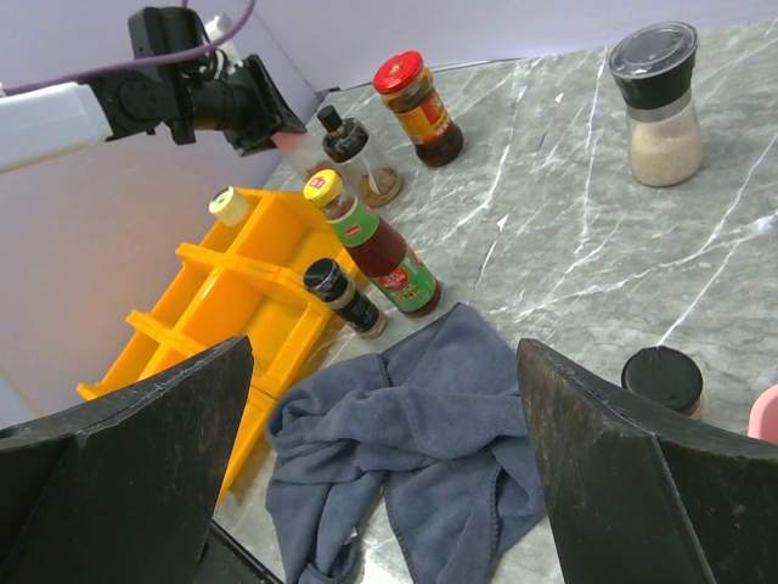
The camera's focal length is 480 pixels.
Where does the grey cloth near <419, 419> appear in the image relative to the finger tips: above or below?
below
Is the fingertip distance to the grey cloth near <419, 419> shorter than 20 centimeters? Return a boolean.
false
